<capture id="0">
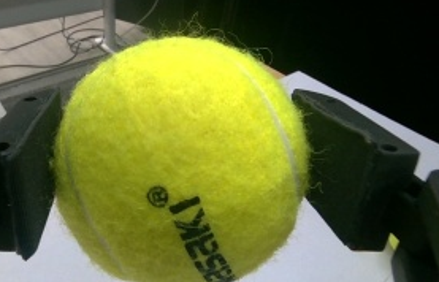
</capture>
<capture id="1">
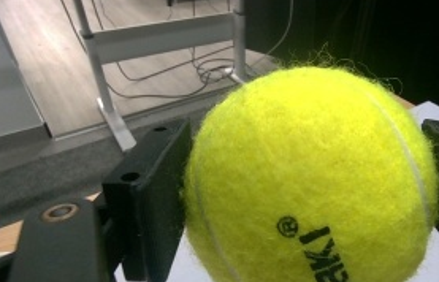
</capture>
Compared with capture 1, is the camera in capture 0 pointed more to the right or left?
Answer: right
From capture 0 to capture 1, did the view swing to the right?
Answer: no
